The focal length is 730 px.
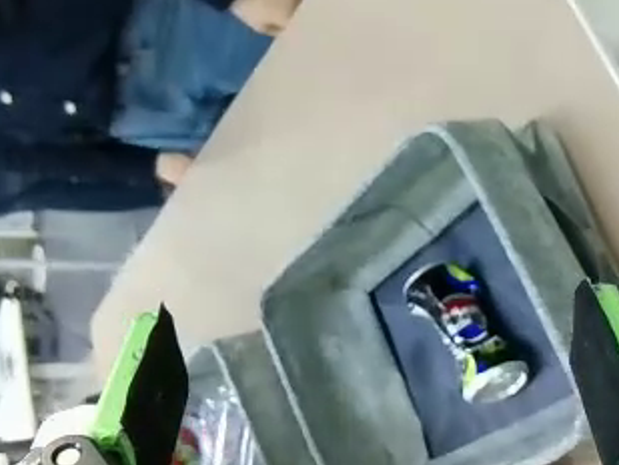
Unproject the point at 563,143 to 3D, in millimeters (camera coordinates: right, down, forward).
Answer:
(180, -61, 495)

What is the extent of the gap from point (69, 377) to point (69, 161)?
55.16 inches

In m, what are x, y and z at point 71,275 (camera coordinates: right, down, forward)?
(-1.474, 0.288, 4.379)

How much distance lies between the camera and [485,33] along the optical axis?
0.555 m

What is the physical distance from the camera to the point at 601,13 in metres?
1.390

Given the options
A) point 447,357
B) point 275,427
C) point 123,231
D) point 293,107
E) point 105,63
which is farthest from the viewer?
point 123,231

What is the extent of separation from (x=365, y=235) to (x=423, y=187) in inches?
2.81

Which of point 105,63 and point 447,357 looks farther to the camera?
point 105,63

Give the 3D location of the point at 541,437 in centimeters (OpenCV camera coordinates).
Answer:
(16.4, 15.1, 49.7)

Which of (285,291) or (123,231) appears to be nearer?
(285,291)

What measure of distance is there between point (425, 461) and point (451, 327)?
152 millimetres

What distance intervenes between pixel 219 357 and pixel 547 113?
1.305ft

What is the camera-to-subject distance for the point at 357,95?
27.49 inches

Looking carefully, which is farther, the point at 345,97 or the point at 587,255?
the point at 345,97

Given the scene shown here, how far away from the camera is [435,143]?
0.477 meters

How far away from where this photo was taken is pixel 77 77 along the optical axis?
957 mm

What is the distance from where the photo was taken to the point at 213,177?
0.968 meters

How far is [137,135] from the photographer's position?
1107 mm

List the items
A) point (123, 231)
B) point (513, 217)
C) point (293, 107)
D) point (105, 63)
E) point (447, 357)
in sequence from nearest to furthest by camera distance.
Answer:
point (513, 217), point (447, 357), point (293, 107), point (105, 63), point (123, 231)

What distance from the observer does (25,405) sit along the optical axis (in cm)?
204.9

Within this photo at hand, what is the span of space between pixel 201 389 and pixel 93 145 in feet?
1.519

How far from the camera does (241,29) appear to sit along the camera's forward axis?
1024mm

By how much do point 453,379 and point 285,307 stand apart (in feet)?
0.529
